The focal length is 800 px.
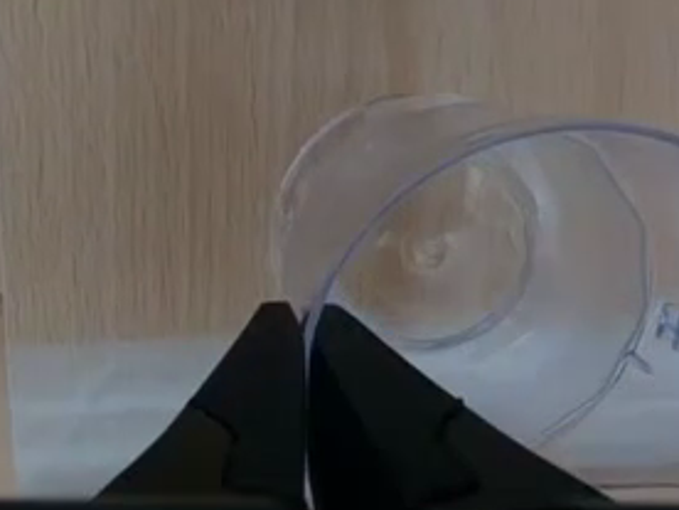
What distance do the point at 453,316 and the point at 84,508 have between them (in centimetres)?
17.2

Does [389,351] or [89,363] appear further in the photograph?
[89,363]

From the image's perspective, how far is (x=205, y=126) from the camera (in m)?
0.19

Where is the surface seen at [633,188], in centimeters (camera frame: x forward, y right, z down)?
(20.6, 7.1, -1.7)

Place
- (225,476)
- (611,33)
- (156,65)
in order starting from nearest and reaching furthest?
(225,476) → (156,65) → (611,33)

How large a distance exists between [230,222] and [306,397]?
116 millimetres

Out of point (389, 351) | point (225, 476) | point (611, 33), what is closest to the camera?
point (225, 476)

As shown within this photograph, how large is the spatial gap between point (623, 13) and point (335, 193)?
8.6 cm

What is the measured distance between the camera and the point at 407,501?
64 mm

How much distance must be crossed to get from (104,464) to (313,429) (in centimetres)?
12.9

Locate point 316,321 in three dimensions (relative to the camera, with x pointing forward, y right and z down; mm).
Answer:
(100, -3, 8)

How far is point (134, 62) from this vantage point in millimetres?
181

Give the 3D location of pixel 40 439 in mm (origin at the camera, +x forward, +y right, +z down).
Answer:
(194, -75, 47)

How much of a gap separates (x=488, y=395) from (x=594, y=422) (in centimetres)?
3.4

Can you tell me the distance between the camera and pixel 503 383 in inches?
8.18

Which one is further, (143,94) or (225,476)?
(143,94)

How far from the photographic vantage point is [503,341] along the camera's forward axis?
0.21 meters

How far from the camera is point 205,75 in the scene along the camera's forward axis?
0.608 ft

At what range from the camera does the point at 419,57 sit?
0.20 metres

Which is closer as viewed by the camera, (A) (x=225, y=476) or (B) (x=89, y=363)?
(A) (x=225, y=476)

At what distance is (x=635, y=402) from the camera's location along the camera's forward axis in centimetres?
22.2

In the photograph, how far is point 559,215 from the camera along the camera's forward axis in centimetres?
20.3

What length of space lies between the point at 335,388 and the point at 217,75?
0.396 ft
